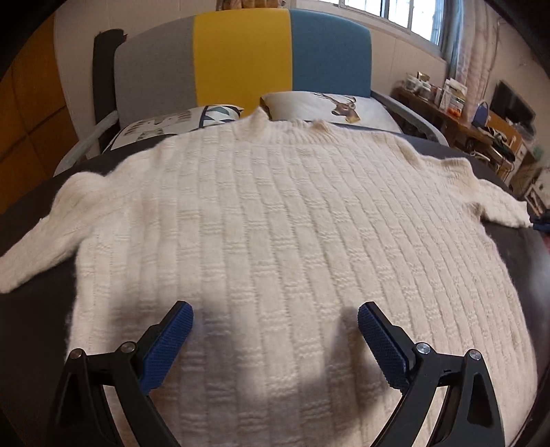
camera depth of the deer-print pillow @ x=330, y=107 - 584 mm
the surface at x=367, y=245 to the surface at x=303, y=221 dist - 53 mm
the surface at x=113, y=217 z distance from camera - 159 mm
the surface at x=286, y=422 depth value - 78 mm
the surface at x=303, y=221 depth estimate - 163 mm
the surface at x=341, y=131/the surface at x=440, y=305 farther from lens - The surface at x=341, y=131
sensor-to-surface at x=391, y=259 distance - 144 mm
